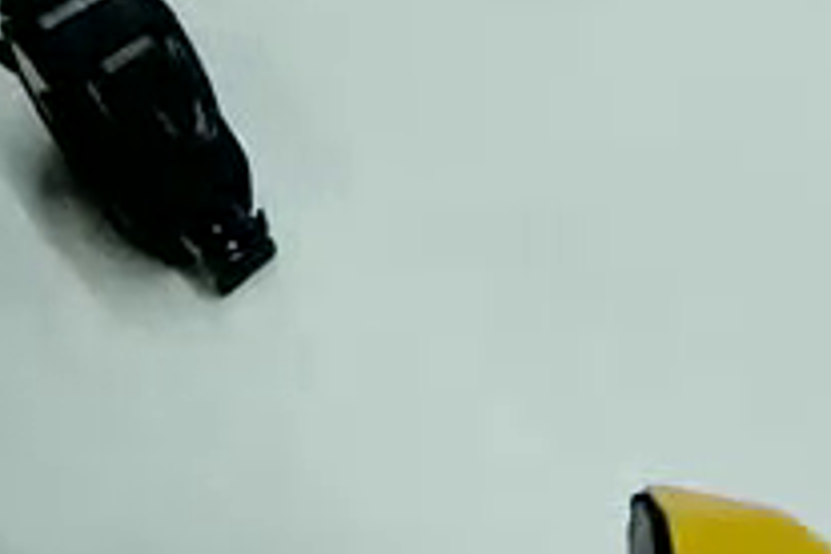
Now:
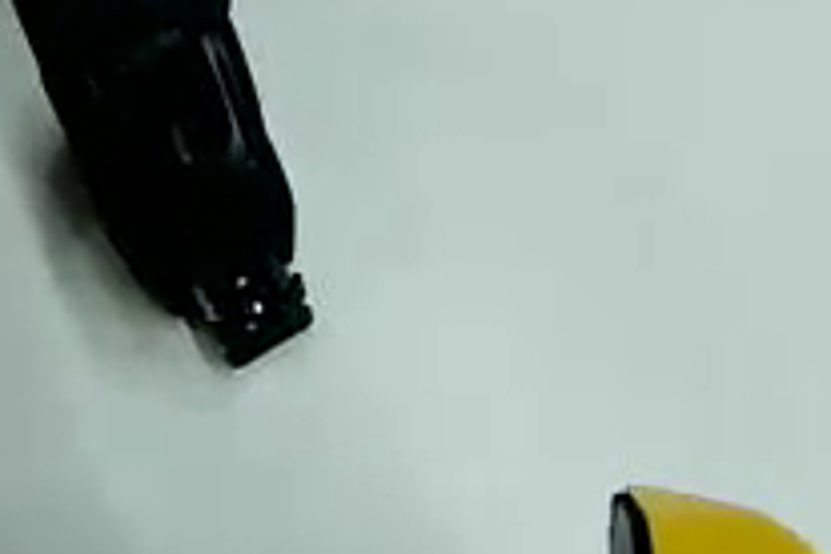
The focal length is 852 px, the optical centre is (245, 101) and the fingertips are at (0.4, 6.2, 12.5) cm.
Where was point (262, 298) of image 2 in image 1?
[234, 238]
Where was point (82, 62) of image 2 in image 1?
[76, 74]
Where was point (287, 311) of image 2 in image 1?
[256, 243]
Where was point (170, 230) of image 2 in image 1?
[153, 199]
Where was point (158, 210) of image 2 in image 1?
[141, 186]
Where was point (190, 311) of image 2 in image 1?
[180, 256]
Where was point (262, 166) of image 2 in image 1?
[221, 134]
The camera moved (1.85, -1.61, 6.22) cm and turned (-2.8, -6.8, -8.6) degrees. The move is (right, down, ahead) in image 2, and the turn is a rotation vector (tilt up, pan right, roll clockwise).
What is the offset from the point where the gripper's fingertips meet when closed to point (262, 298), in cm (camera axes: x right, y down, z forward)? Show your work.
In image 1: (234, 238)
Lens distortion: small
Without the rotation = (234, 238) rotated by (2.8, 6.8, 8.6) degrees = (318, 201)
Parallax in y = 201 - 298 = -97 px
Pixels from centre = 201 - 101 = 100 px
Depth = (focal length × move down - pixels from centre × move ahead) / parallax = (852 × (-1.61) - 100 × 6.22) / (-97) = (-1371.72 - 622) / (-97) = -1993.72 / (-97) = 20.6 cm
Right of the camera = (x - centre x) × depth / focal length = (262 - 245) × 20.6 / 852 = 0.4 cm
Down from the camera = (y - centre y) × depth / focal length = (298 - 101) × 20.6 / 852 = 4.8 cm
From the fingertips = (right, down, depth) - fingertips = (0.4, 4.8, 20.6) - (0.4, 6.2, 12.5) = (0.0, -1.4, 8.1) cm
Would closing now pinch that exact spot? no
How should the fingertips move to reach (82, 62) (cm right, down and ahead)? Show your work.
In image 1: (76, 74)
Lens distortion: small
Without the rotation = (76, 74) rotated by (2.8, 6.8, 8.6) degrees = (187, 16)
Parallax in x = 187 - 82 = 105 px
Pixels from centre = 187 - 245 = -58 px
Depth = (focal length × move right - pixels from centre × move ahead) / parallax = (852 × 1.85 - (-58) × 6.22) / 105 = (1576.2 - (-360.76)) / 105 = 1936.96 / 105 = 18.4 cm
Right of the camera = (x - centre x) × depth / focal length = (82 - 245) × 18.4 / 852 = -3.5 cm
Down from the camera = (y - centre y) × depth / focal length = (62 - 101) × 18.4 / 852 = -0.8 cm
From the fingertips = (right, down, depth) - fingertips = (-3.5, -0.8, 18.4) - (0.4, 6.2, 12.5) = (-3.9, -7.0, 5.9) cm
Would closing now pinch that exact spot? no
